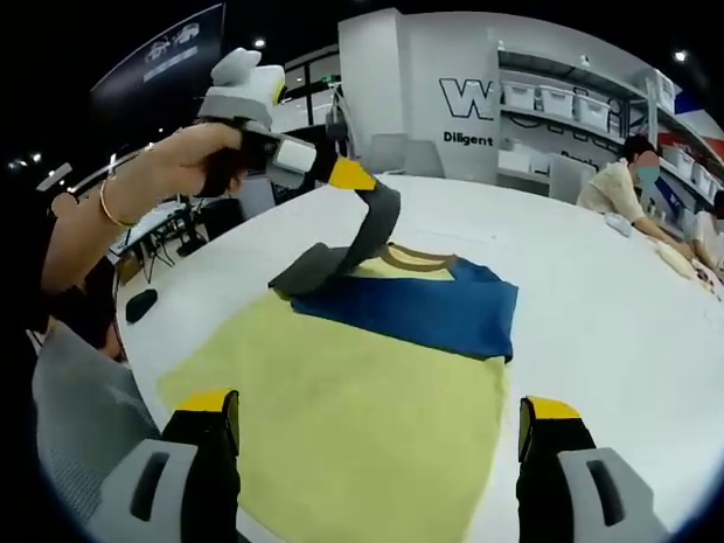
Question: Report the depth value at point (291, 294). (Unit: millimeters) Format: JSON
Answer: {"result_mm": 353}

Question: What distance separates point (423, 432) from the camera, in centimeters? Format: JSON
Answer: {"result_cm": 17.2}

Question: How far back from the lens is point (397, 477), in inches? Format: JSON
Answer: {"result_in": 5.5}

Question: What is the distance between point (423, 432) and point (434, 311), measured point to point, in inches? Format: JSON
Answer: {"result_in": 6.1}

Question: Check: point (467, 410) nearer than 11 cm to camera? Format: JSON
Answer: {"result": false}

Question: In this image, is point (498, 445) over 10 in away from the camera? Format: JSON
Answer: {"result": false}

